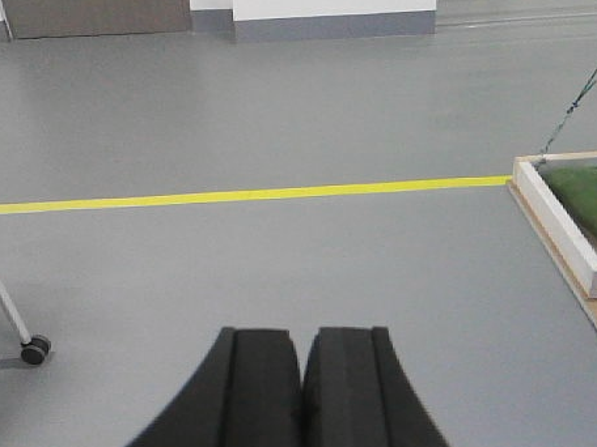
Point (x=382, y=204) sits 1.838 m from the camera.
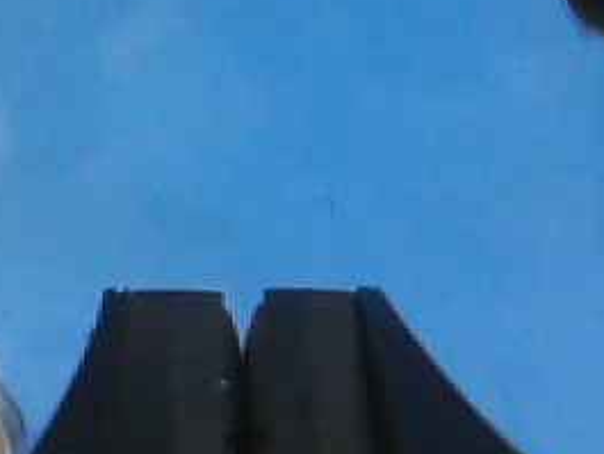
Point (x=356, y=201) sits 0.300 m from the camera.
